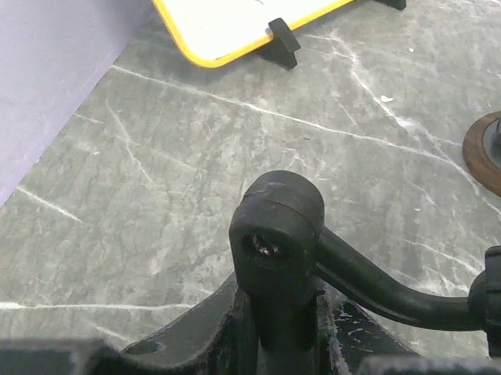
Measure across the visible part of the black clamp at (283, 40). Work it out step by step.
Real size ≈ 3.3 cm
Endpoints: (275, 62), (289, 28)
Apparent size = √((289 - 275)² + (62 - 28)²) = 37 px
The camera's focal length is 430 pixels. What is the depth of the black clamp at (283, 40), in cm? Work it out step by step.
Depth = focal length × real size / apparent size = 430 × 3.3 / 37 = 38.4 cm
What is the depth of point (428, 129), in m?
0.33
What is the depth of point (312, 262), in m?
0.10
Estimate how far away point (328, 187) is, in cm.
29.7
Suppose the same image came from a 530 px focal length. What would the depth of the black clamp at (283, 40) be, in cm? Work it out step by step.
Depth = focal length × real size / apparent size = 530 × 3.3 / 37 = 47.3 cm
